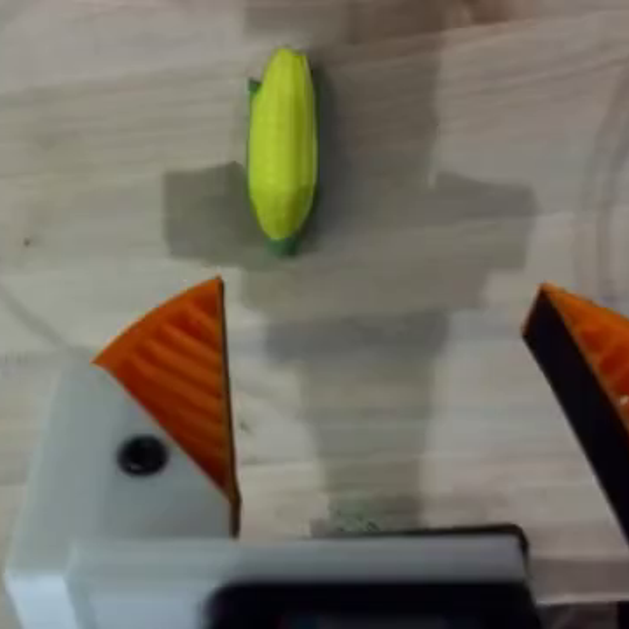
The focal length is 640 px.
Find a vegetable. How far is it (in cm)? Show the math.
Location: (280, 144)
Edge pixels: (283, 48), (283, 254)
Apparent size = 254 - 48 = 206 px
True size: about 10.0 cm
Depth = focal length * true size / apparent size = 640 * 10.0 / 206 = 31.1 cm
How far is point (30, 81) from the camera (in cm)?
32.6
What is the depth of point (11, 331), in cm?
35.7
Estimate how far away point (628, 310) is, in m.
0.332
